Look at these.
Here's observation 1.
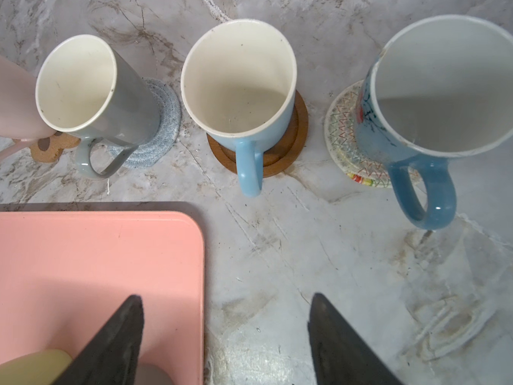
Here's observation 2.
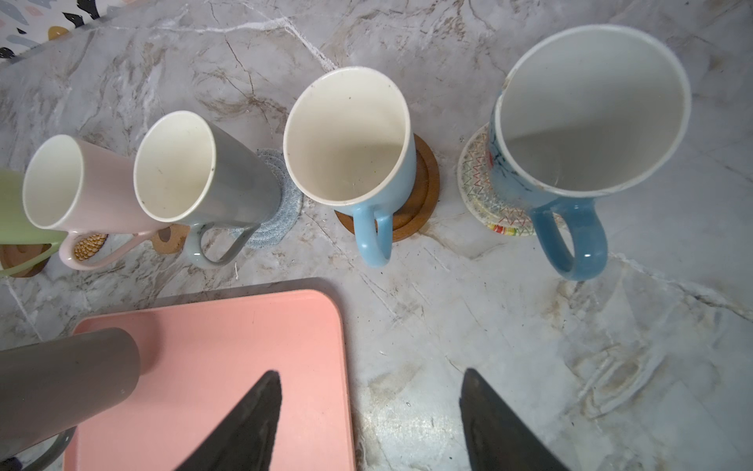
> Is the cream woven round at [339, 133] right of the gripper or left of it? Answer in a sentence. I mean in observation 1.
Aligning the TCP with the cream woven round at [339, 133] requires a shift to the right.
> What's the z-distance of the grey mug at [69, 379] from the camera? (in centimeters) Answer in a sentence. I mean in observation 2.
The camera sees the grey mug at [69, 379] at a depth of 22.6 centimetres.
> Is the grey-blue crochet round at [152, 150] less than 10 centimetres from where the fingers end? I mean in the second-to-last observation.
nope
